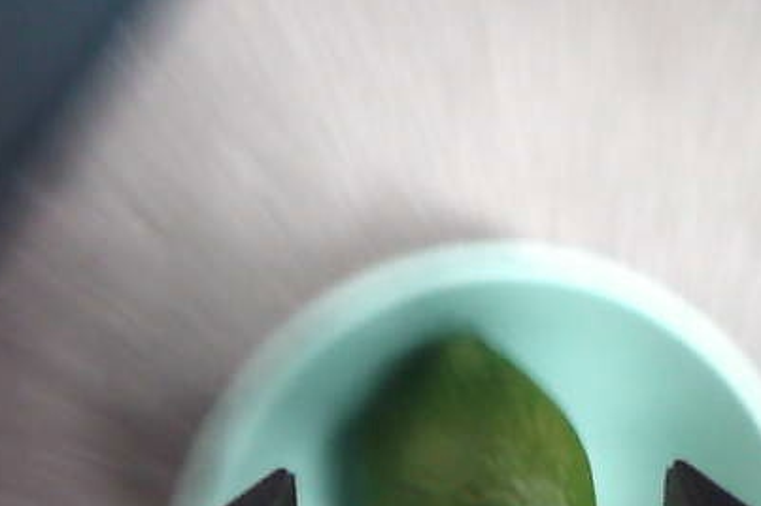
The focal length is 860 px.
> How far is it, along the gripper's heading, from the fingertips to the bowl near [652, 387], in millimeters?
approx. 65 mm
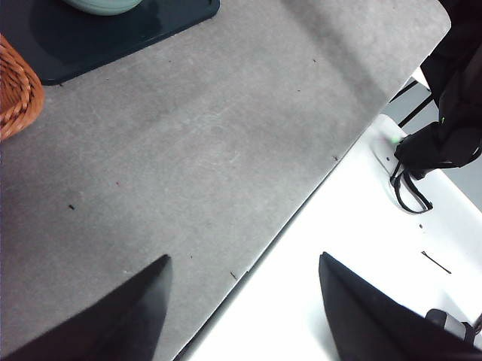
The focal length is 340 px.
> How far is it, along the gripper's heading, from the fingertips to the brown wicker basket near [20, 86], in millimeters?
approx. 154 mm
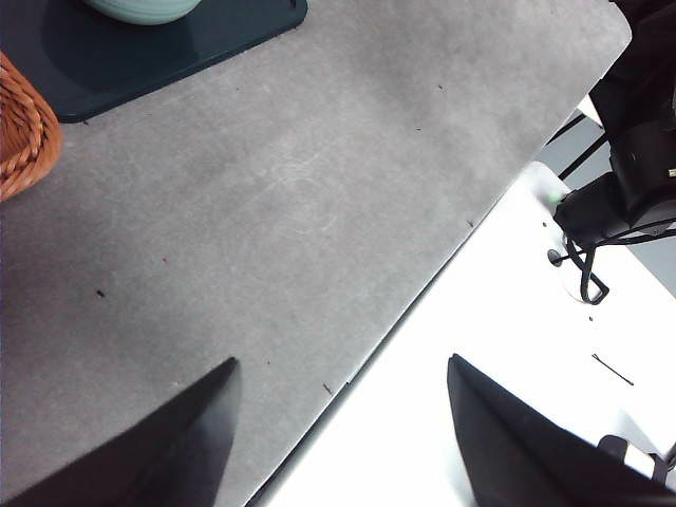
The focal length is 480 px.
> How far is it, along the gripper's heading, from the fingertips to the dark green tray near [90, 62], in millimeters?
approx. 259 mm
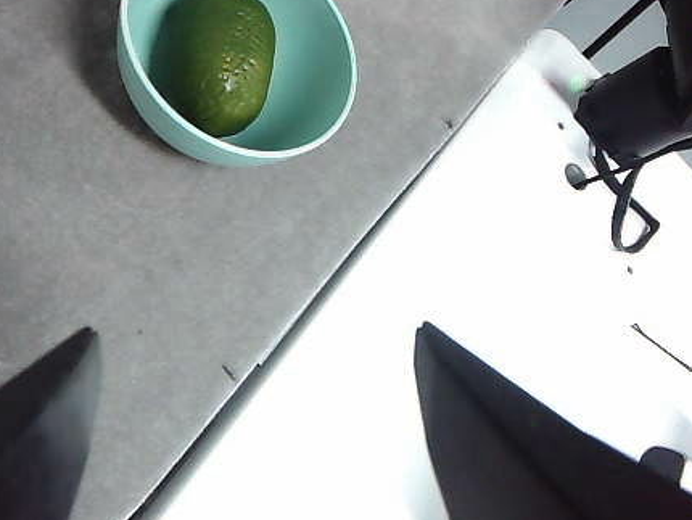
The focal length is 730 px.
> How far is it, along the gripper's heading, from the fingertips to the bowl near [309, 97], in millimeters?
approx. 258 mm
